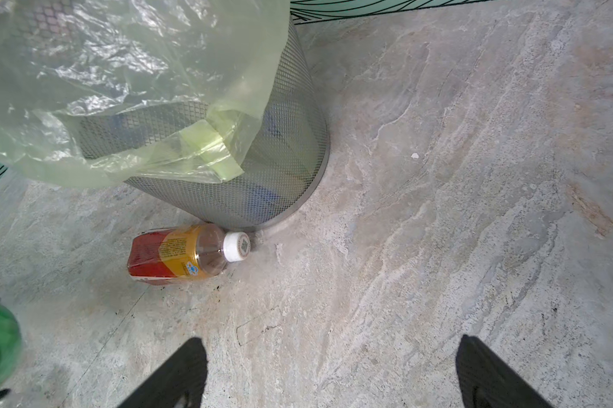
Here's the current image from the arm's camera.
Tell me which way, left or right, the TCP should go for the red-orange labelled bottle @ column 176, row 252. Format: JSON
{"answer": "left"}
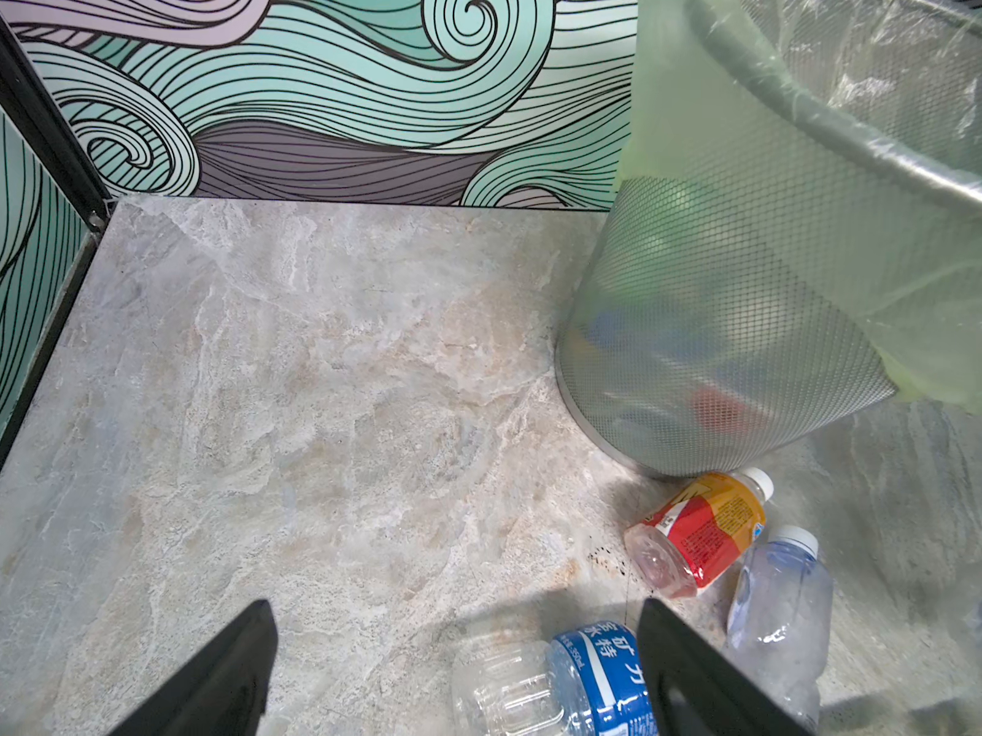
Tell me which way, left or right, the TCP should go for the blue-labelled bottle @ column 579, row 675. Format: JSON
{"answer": "right"}
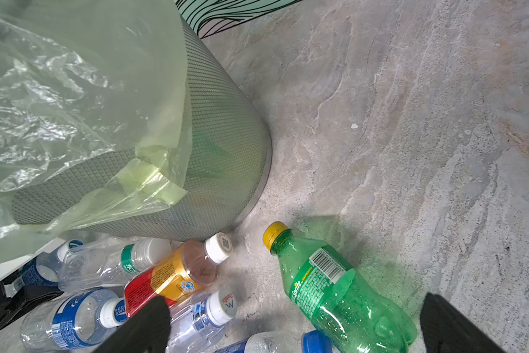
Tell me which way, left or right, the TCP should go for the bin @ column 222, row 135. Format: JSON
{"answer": "left"}
